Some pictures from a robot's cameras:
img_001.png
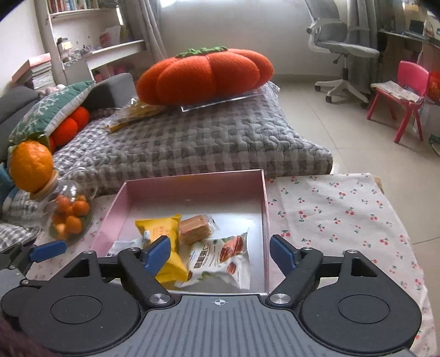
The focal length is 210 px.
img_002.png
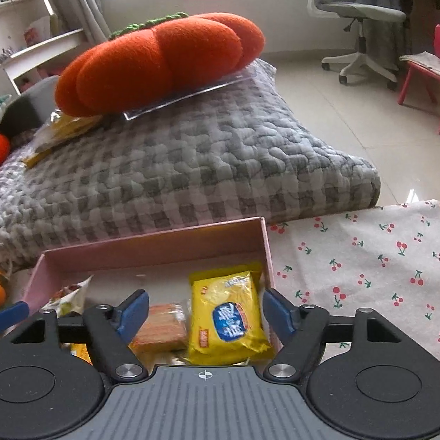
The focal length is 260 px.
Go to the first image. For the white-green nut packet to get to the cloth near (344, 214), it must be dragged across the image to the right.
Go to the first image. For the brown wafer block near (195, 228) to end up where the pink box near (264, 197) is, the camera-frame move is 0.093 m right, 0.041 m up and 0.005 m forward.
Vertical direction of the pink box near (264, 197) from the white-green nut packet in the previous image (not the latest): up
